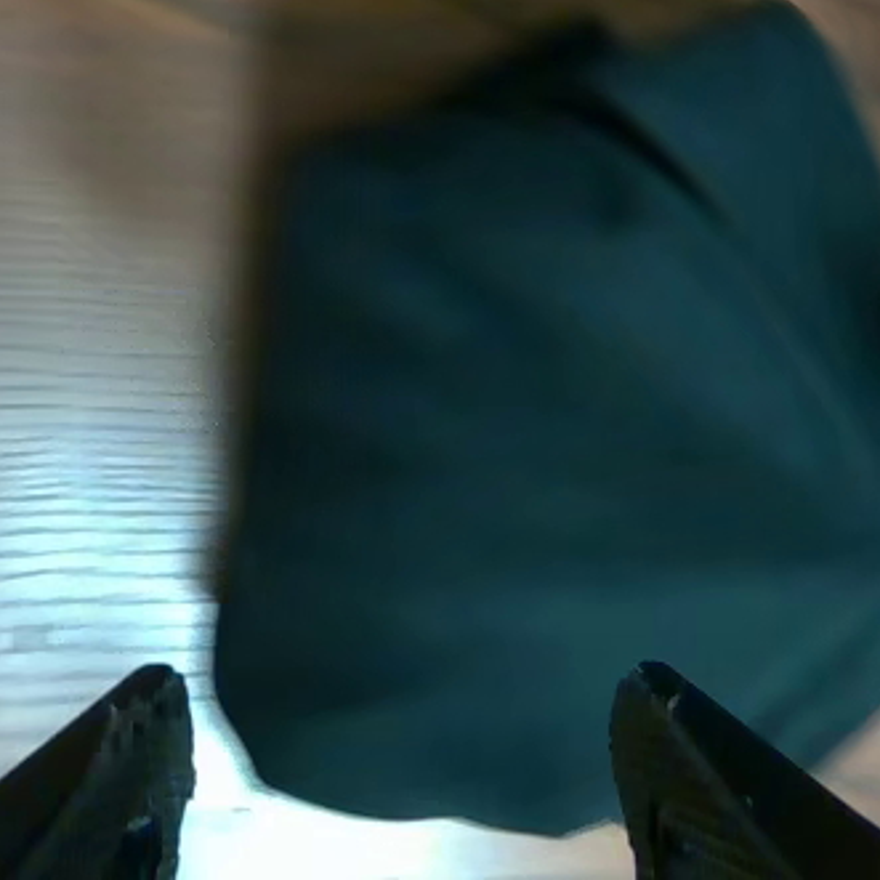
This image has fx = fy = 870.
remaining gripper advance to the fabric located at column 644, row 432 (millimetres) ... 121
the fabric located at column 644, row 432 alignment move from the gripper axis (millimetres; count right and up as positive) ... 61, -30
